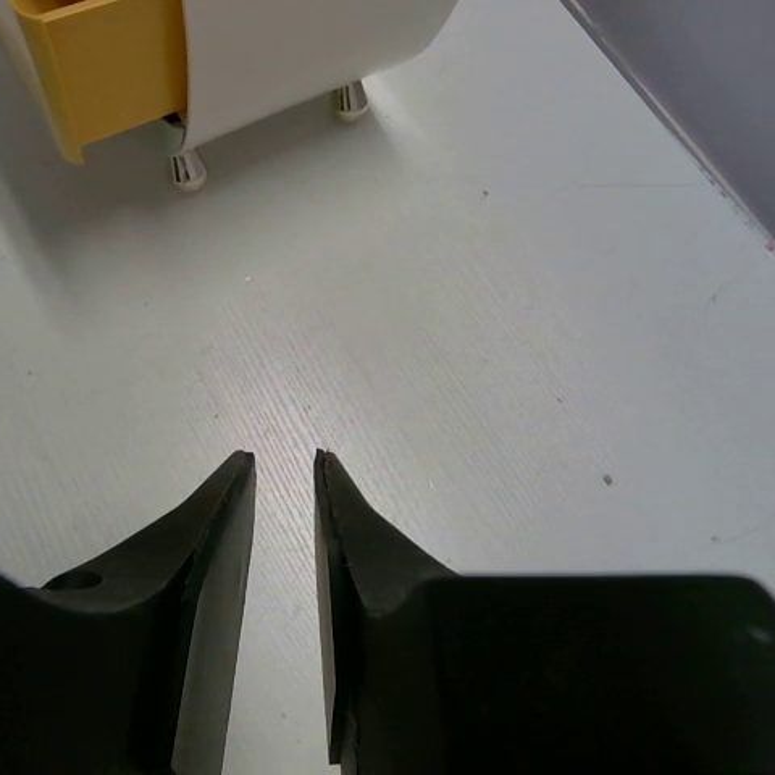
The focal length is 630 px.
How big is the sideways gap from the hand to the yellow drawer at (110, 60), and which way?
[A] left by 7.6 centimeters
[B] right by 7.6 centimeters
A
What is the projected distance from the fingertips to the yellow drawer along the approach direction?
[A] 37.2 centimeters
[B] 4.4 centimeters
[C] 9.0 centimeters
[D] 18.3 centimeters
D
